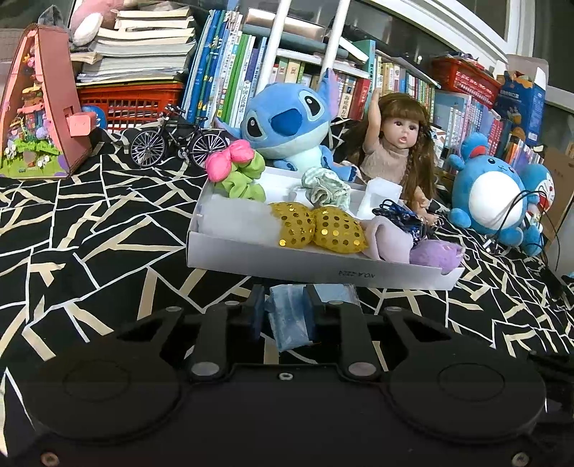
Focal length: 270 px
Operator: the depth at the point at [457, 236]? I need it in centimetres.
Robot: Around 43.8 cm.
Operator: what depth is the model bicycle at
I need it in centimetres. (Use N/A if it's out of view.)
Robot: Around 42.1 cm.
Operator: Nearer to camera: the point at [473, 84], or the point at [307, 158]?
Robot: The point at [307, 158].
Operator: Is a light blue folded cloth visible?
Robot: Yes.
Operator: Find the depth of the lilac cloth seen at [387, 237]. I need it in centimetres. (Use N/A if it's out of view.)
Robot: Around 26.9 cm.
